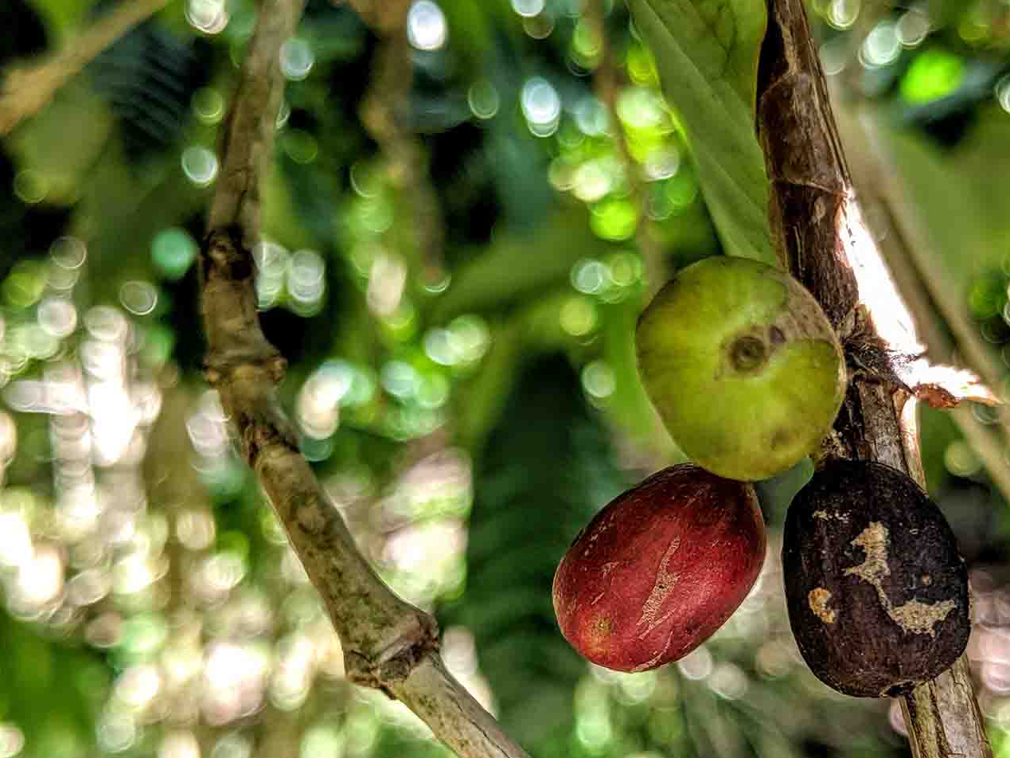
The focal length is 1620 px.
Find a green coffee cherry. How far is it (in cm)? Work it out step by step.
Position in the image: (739, 366)
Opposite edges: (688, 267), (792, 463)
Apparent size = √((792 - 688)² + (463 - 267)²) = 222 px
Real size ≈ 1.4 cm
Distance from the camera = focal length × real size / apparent size = 1620 × 1.4 / 222 = 10.2 cm
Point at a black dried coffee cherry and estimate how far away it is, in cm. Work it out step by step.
Position in the image: (873, 581)
Opposite edges: (841, 460), (902, 689)
Apparent size = √((902 - 841)² + (689 - 460)²) = 237 px
Real size ≈ 1.5 cm
Distance from the camera = focal length × real size / apparent size = 1620 × 1.5 / 237 = 10.3 cm
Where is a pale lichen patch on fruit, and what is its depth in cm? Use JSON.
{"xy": [879, 572], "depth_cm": 10.4}
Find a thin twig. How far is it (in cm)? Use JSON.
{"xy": [95, 41], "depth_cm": 15.3}
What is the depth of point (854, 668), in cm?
10.4
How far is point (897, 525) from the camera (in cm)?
10.3
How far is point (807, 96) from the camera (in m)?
0.106
